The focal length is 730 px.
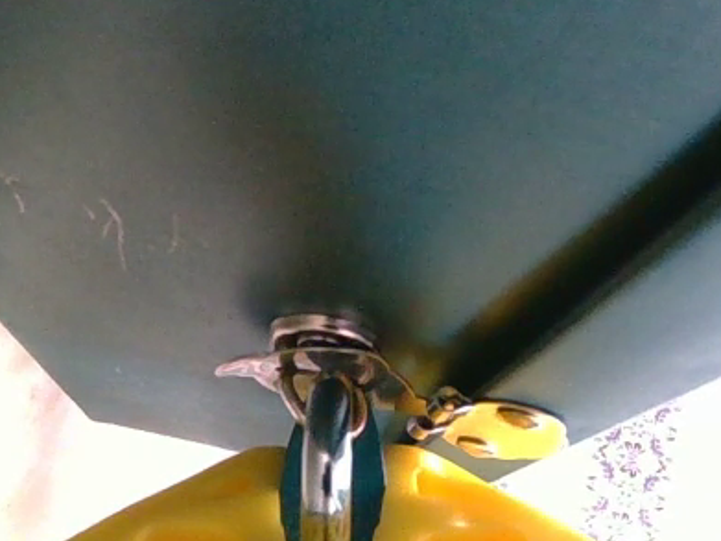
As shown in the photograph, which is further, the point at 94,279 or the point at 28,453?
the point at 28,453

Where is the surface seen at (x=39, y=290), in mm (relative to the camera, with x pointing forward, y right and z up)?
(86, -39, -2)

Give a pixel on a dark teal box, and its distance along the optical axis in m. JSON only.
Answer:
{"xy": [354, 58], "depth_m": 0.044}

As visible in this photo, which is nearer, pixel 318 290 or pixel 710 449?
pixel 318 290

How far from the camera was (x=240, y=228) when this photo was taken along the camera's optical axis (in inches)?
2.51

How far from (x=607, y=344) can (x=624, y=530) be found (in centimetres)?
63.7

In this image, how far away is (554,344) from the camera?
0.071 metres

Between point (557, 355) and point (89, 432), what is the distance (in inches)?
5.81

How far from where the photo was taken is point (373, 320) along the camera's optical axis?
75mm

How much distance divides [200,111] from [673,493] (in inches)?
27.08

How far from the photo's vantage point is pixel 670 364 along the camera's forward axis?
0.232 feet

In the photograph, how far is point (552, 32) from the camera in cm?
4.0

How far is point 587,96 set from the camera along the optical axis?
0.043 meters

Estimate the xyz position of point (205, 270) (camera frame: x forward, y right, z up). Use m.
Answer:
(0.072, -0.016, 0.000)

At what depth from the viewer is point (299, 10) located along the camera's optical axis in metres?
0.041

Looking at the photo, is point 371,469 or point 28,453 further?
point 28,453

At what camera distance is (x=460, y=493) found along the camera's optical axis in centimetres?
8.1

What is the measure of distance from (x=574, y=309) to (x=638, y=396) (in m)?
0.020

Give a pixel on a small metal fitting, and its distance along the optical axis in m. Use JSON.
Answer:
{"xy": [321, 340], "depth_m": 0.076}
